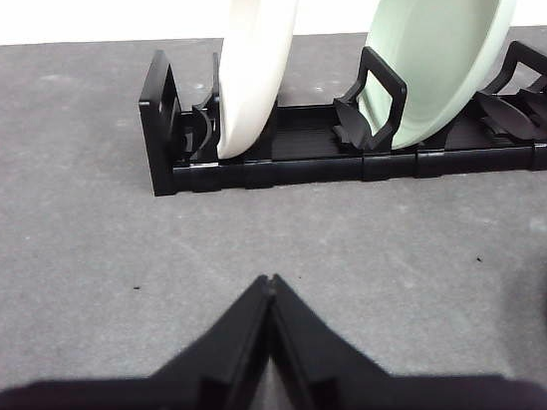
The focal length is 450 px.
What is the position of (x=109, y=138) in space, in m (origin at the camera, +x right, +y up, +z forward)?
(-0.159, 0.065, 0.435)

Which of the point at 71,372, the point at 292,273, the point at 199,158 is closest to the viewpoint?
the point at 71,372

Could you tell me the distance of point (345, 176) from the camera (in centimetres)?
37.2

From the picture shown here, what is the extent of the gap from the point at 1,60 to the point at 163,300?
53.4cm

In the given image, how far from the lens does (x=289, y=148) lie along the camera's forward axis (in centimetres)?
41.7

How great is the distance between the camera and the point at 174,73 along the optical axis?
58.3 centimetres

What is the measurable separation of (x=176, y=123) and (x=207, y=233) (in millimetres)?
121

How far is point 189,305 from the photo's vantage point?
267mm

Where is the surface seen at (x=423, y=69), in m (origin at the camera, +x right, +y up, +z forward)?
(0.129, 0.116, 0.389)

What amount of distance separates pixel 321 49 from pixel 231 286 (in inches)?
18.94

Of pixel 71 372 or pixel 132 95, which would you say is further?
pixel 132 95

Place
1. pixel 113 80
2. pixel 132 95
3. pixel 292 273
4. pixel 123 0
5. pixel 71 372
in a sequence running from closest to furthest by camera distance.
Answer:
pixel 71 372 → pixel 292 273 → pixel 132 95 → pixel 113 80 → pixel 123 0

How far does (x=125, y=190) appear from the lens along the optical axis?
1.195 ft

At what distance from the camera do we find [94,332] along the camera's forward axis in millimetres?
251

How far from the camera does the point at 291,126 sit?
45.1 centimetres

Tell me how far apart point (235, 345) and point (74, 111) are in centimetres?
46.4

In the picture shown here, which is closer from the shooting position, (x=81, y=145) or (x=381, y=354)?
(x=381, y=354)

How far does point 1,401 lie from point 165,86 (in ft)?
1.09

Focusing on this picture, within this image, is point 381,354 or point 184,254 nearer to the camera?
point 381,354

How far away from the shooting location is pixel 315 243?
1.023 ft

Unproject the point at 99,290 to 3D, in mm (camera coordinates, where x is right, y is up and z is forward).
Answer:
(-106, -52, 276)

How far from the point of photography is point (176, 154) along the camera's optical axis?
364 millimetres

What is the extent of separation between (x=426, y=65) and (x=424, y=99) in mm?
38
